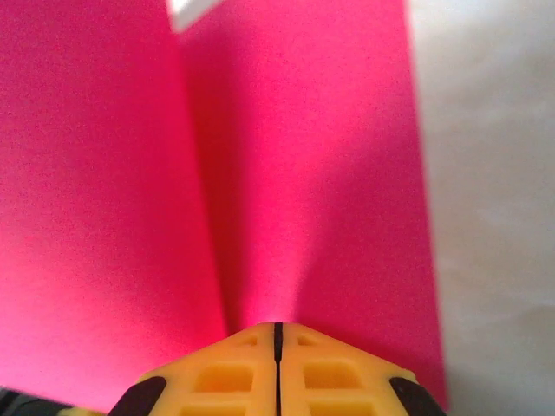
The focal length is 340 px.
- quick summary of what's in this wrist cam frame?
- A yellow two-fingered gripper with its fingers together is over a bright pink, folded-looking sheet, with a pale surface to the right.
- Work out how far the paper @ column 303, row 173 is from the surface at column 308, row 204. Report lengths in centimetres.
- About 0.8 centimeters
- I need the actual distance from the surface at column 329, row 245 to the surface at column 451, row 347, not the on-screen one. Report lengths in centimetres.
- About 3.2 centimeters
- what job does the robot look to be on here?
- It looks like it's handling or folding a pink sheet, though one frame doesn't confirm which.
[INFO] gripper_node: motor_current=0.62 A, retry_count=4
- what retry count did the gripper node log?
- 4 retries
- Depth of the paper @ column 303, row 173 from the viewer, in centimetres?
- About 8.1 centimeters
